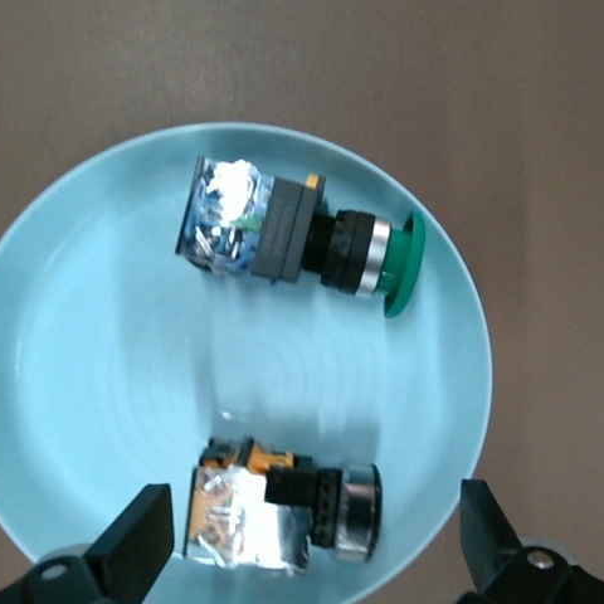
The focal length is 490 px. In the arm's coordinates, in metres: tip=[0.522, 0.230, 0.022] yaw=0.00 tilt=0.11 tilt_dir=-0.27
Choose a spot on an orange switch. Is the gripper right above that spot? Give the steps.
Orange switch: pixel (283, 505)
Spot straight below the gripper: (318, 475)
Offset right in the image ~ -0.012 m
Offset up in the image ~ -0.007 m
Image right, in the arm's axes = (cos(yaw), sin(yaw)) = (cos(0.00), sin(0.00)) = (1.000, 0.000)
Image up, in the arm's axes = (-sin(yaw), cos(yaw)) = (0.000, 1.000)
Move = offset right * image right + offset up * image up = -0.012 * (1.000, 0.000) + (-0.007) * (0.000, 1.000) = (-0.012, -0.007) m
Goal = tip + move = (0.522, 0.230) + (-0.012, -0.007) = (0.510, 0.223) m
Distance to move = sqrt((-0.012)**2 + (-0.007)**2) = 0.014 m
Lined up (within 0.02 m)? 0.014 < 0.02, so yes
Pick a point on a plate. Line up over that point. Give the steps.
Plate: pixel (71, 378)
Spot straight below the gripper: (318, 475)
Offset right in the image ~ -0.090 m
Offset up in the image ~ 0.036 m
Image right, in the arm's axes = (cos(yaw), sin(yaw)) = (cos(0.00), sin(0.00)) = (1.000, 0.000)
Image up, in the arm's axes = (-sin(yaw), cos(yaw)) = (0.000, 1.000)
Move = offset right * image right + offset up * image up = -0.090 * (1.000, 0.000) + 0.036 * (0.000, 1.000) = (-0.090, 0.036) m
Goal = tip + move = (0.522, 0.230) + (-0.090, 0.036) = (0.432, 0.266) m
Distance to move = sqrt((-0.090)**2 + 0.036**2) = 0.097 m
Lined up to begin with (within 0.02 m)? 0.097 >= 0.02, so no
